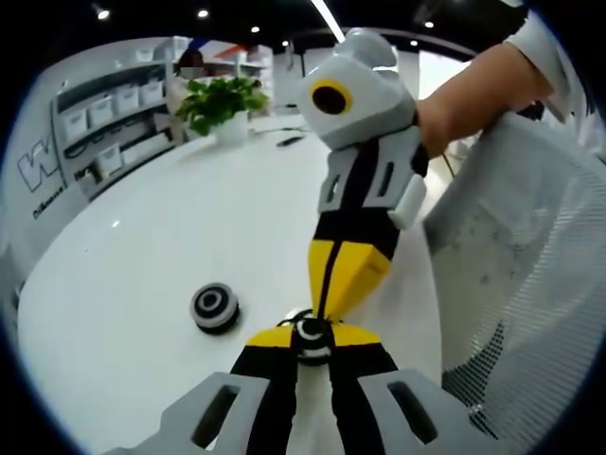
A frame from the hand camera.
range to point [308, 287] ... 17.2 cm.
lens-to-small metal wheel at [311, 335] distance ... 12.0 cm.
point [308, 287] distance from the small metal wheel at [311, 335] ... 5.5 cm.
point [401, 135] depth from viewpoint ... 11.0 cm.
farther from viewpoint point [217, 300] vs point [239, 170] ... Point [239, 170].
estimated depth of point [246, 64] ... 250.6 cm.
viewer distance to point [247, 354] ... 7.2 cm.
